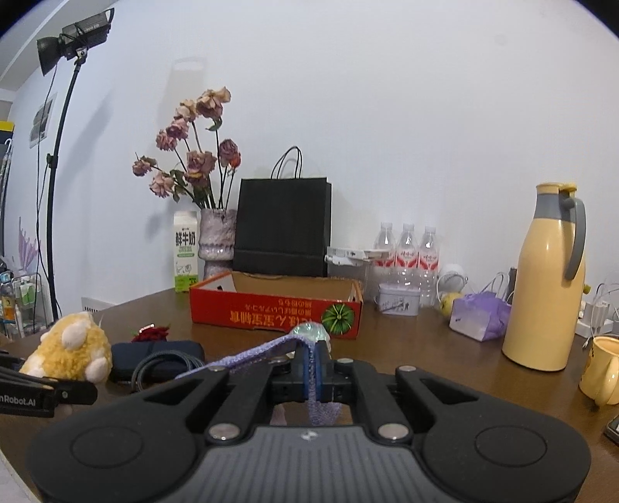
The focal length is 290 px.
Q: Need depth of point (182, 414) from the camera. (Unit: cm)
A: 5.9 cm.
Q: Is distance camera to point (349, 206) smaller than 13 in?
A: Nope.
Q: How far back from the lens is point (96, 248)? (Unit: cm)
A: 106.5 cm.
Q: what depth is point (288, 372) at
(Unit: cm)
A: 9.9 cm.
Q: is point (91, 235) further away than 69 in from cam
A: Nope.
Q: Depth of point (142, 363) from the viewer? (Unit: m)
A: 0.287 m.
